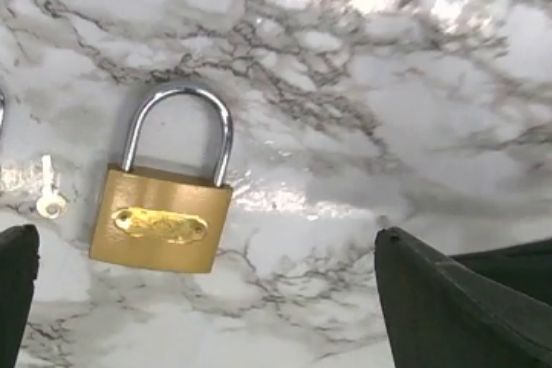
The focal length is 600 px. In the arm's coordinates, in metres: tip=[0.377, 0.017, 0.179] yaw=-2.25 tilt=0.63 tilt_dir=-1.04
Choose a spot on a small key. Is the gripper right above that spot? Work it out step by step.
Small key: at (51, 203)
Spot straight below the gripper: (136, 110)
Gap right in the picture: about -0.046 m
Gap up in the picture: about -0.048 m
Picture right, in the arm's axes = (cos(yaw), sin(yaw)) = (cos(-2.25), sin(-2.25)) = (-0.628, -0.778)
Picture up, in the arm's axes = (-sin(yaw), cos(yaw)) = (0.778, -0.628)
Move = gap right * picture right + gap up * picture up = -0.046 * (-0.628, -0.778) + (-0.048) * (0.778, -0.628) = (-0.008, 0.066) m
New position = tip + move = (0.377, 0.017) + (-0.008, 0.066) = (0.369, 0.083) m
Distance to move = sqrt((-0.008)^2 + 0.066^2) = 0.066 m
Lined up (within 0.02 m)? 0.066 >= 0.02, so no
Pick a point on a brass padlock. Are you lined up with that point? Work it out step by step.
Brass padlock: at (159, 219)
Spot straight below the gripper: (136, 110)
Gap right in the picture: about 0.008 m
Gap up in the picture: about -0.056 m
Picture right, in the arm's axes = (cos(yaw), sin(yaw)) = (cos(-2.25), sin(-2.25)) = (-0.628, -0.778)
Picture up, in the arm's axes = (-sin(yaw), cos(yaw)) = (0.778, -0.628)
Move = gap right * picture right + gap up * picture up = 0.008 * (-0.628, -0.778) + (-0.056) * (0.778, -0.628) = (-0.049, 0.029) m
New position = tip + move = (0.377, 0.017) + (-0.049, 0.029) = (0.328, 0.046) m
Distance to move = sqrt((-0.049)^2 + 0.029^2) = 0.057 m
Lined up (within 0.02 m)? 0.057 >= 0.02, so no
